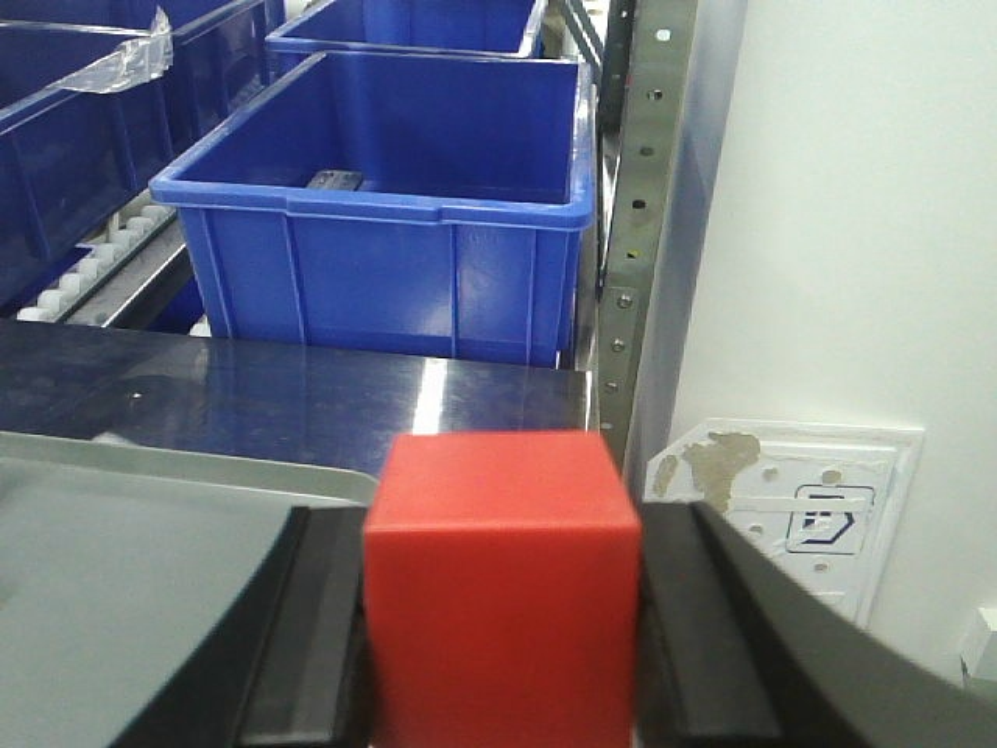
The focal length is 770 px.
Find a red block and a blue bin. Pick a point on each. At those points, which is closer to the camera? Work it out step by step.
Red block: at (503, 536), depth: about 8.5 cm
Blue bin: at (447, 257), depth: about 61.2 cm
Compare the depths: 8.5 < 61.2
Closer to the camera: red block
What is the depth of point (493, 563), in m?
0.086
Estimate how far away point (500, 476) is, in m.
0.096
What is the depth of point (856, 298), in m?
0.813
